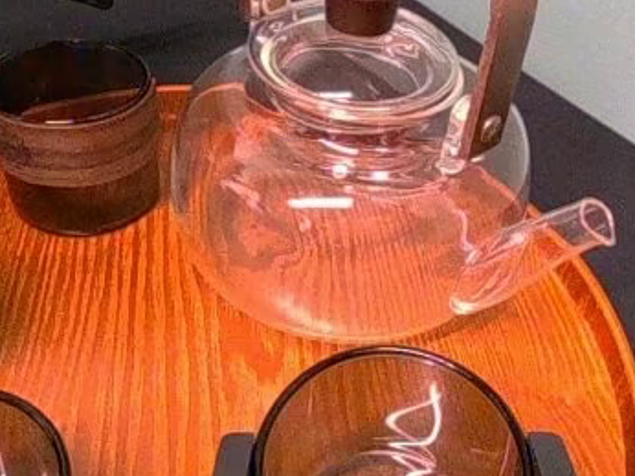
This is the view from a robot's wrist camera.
- Which of point [454, 249] or point [289, 449] is the shorter distance from the camera? Format: JSON
- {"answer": "point [289, 449]"}
- Which of point [311, 326] or point [590, 166] is the shorter distance from the camera? Format: JSON
- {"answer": "point [311, 326]"}
- Which of point [191, 328] or point [312, 122] is the shorter distance from the camera? Format: JSON
- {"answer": "point [312, 122]"}
- How far is point [571, 294] from where the picture was taken (cm)? Format: JSON
- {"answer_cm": 30.6}
- Let me check the distance from point [191, 328] to point [311, 326]. Answer in cm. Format: JSON
- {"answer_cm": 5.1}
- If I drew a straight line from point [454, 249] to point [590, 166], how long would it be (cm)? Format: JSON
- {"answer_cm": 18.5}
